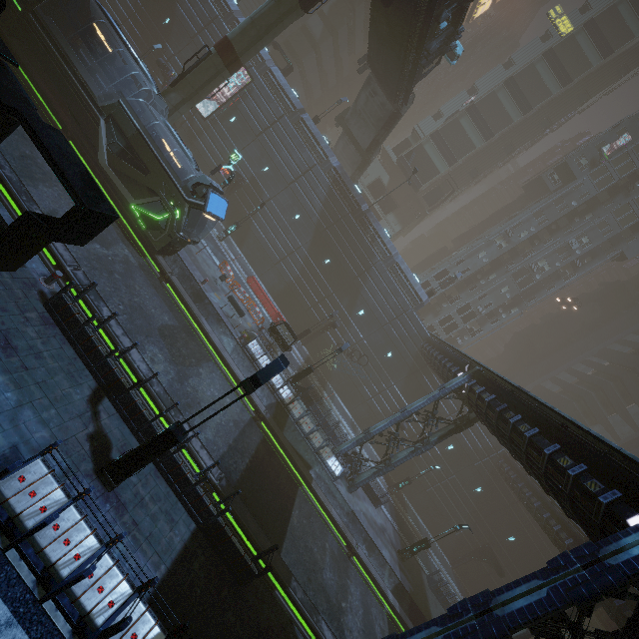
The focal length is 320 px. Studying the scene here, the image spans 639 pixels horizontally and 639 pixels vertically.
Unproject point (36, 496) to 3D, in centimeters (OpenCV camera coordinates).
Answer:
(-578, 362, 652)

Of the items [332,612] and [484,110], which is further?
[484,110]

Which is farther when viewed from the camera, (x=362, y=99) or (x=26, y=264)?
(x=362, y=99)

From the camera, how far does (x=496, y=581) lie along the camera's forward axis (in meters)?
35.8

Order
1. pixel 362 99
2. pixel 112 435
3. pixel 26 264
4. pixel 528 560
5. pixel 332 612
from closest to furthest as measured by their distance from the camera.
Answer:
pixel 112 435 < pixel 26 264 < pixel 332 612 < pixel 362 99 < pixel 528 560

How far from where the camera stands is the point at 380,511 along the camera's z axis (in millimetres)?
25891

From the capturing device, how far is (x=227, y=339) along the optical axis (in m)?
20.6

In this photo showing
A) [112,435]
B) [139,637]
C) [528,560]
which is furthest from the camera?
[528,560]

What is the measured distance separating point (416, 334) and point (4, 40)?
121 feet

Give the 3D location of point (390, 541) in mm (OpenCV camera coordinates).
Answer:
(5356, 16666, 23969)

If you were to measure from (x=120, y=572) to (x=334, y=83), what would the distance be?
219 ft

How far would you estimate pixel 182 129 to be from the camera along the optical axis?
1357 inches

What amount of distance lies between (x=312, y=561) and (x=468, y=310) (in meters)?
40.2

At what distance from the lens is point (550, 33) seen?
46688mm

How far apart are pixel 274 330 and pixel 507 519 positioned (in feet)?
112

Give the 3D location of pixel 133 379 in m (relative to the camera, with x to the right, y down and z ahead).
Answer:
(-7.26, 2.36, 12.46)

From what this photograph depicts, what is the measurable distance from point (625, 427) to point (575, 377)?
8.80 meters

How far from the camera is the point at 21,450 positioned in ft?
23.7

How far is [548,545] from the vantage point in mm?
34938

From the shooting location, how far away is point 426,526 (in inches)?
1426

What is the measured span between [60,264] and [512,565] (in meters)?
48.8

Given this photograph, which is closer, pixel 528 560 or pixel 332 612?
pixel 332 612

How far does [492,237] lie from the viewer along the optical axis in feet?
147
